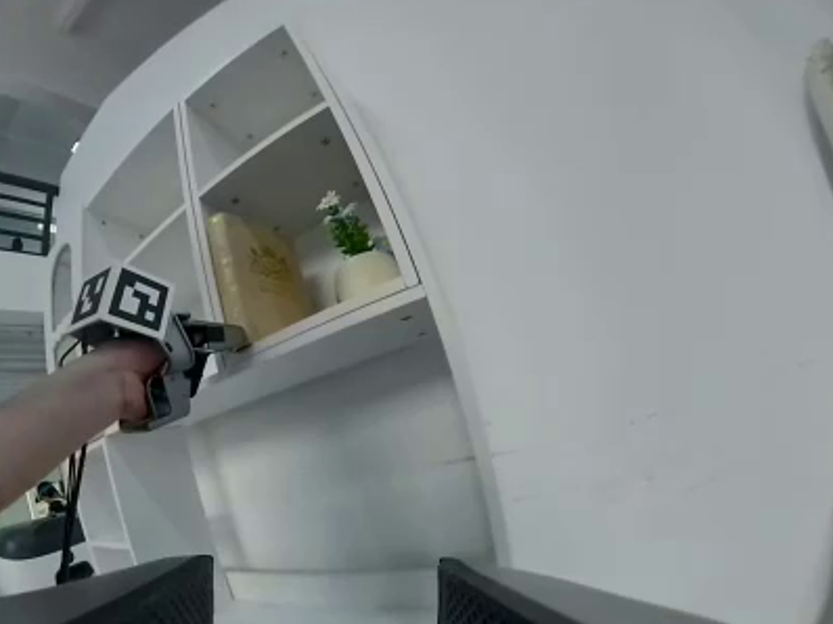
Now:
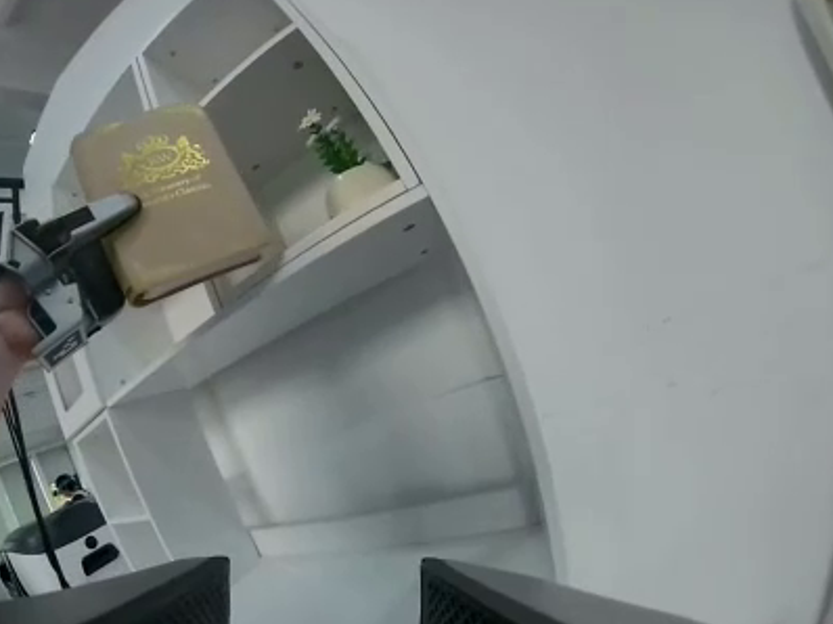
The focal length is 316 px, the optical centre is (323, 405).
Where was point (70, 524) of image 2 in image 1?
[48, 534]
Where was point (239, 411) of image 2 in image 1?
[231, 455]
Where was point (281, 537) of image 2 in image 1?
[256, 583]
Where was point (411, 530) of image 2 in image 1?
[381, 594]
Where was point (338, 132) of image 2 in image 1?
[352, 218]
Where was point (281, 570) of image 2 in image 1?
[251, 615]
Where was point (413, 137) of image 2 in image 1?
[419, 235]
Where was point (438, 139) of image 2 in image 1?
[442, 239]
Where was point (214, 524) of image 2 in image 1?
hidden
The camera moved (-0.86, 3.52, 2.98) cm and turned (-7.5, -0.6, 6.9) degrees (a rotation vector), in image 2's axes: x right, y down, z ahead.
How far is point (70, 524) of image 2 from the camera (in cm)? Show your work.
In image 1: (48, 534)
Lens distortion: too large to triangulate
Depth by eye ≈ 100.3 cm
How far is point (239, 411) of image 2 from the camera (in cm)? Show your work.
In image 1: (231, 455)
Lens distortion: small
Without the rotation = (231, 455) rotated by (7.5, 0.6, -6.9) degrees = (240, 424)
Disparity in y = 424 - 411 = 13 px
Pixels from centre = 424 - 405 = 19 px
Depth = (focal length * move down - pixels from centre * move ahead) / disparity = (316 * 3.52 - 19 * 2.98) / 13 = (1112.32 - 56.62) / 13 = 1055.7 / 13 = 81.2 cm
